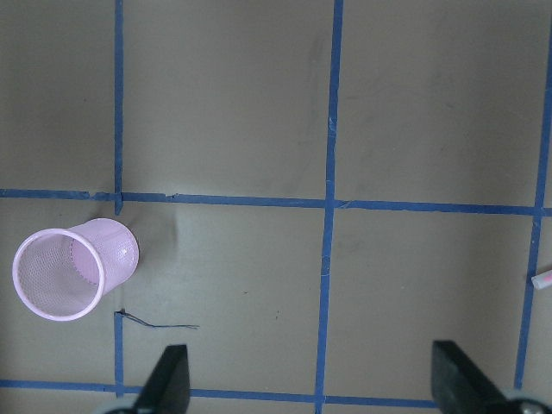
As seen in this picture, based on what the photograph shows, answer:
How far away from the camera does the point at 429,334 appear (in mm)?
477

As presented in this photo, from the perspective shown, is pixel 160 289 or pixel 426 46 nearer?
pixel 426 46

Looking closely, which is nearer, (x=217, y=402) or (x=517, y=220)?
(x=517, y=220)

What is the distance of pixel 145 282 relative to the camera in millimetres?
481

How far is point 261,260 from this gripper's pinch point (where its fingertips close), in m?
0.315

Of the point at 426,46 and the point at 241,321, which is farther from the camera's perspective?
the point at 241,321

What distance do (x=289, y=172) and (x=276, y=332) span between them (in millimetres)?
193

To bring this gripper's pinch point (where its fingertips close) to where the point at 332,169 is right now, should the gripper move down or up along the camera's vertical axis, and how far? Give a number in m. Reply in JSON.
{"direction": "up", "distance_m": 0.101}

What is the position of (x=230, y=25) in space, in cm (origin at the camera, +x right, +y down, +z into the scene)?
(-5.2, -20.2, 44.5)

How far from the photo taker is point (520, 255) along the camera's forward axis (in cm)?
46.3

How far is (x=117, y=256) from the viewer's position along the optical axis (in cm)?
41.9

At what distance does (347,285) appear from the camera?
474 mm

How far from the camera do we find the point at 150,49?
1.479 ft

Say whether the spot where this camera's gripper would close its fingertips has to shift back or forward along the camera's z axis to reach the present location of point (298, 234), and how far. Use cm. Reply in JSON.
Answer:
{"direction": "forward", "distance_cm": 30.9}

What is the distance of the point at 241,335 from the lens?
0.484 meters

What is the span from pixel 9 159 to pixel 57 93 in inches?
3.85

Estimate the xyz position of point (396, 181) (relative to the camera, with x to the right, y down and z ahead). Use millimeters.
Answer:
(135, -29, 459)

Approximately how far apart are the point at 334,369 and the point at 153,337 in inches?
8.79

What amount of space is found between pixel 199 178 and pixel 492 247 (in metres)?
0.347

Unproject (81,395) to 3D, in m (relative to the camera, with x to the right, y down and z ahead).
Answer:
(-0.246, 0.236, 0.500)

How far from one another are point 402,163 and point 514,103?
0.456 ft

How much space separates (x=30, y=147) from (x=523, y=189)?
1.870 ft

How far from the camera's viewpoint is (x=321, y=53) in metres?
0.446

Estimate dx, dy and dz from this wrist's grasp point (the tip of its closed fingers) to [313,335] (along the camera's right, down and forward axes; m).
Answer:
(0.031, 0.097, 0.321)

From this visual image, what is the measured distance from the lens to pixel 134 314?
1.593ft
